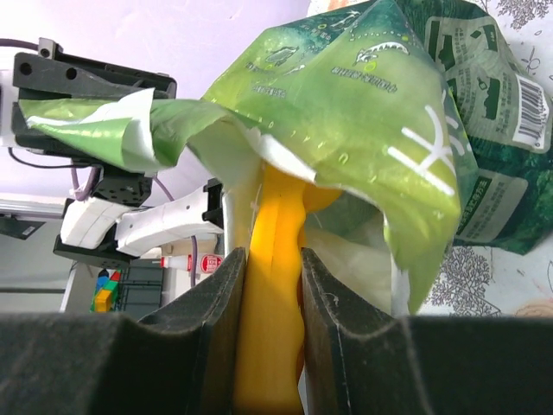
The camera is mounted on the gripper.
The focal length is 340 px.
estimated depth of point (58, 237): 52.1 centimeters
point (58, 237) / point (508, 246) distance: 57.5 centimeters
point (61, 13) z-depth: 59.8 centimeters
estimated 3D distance, point (69, 90) to point (525, 216): 28.8 centimeters
